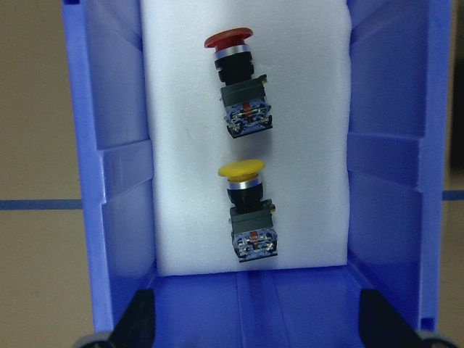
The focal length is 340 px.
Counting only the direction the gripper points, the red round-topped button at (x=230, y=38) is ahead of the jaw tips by 4.1 in.
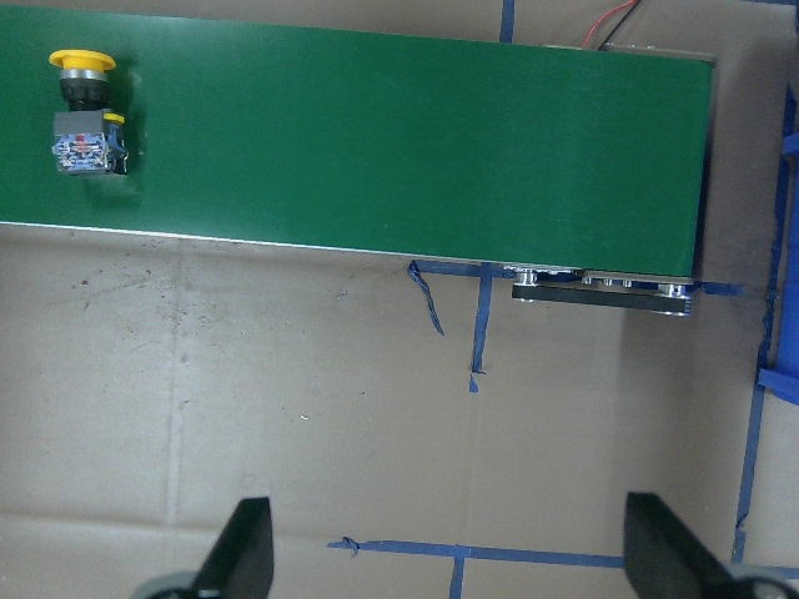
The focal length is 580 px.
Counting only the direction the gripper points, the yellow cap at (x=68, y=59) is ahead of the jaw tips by 9.6 in.
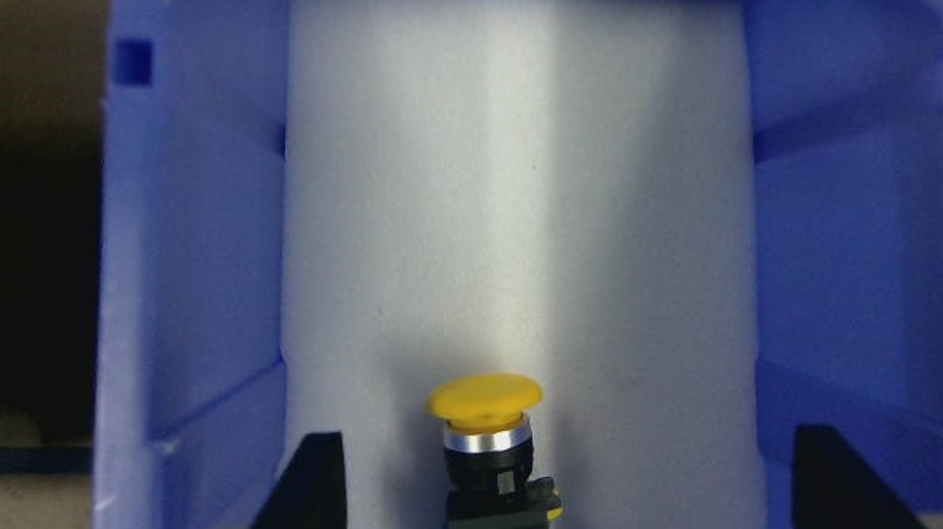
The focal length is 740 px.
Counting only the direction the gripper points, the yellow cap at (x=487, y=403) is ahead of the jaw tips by 2.9 in.
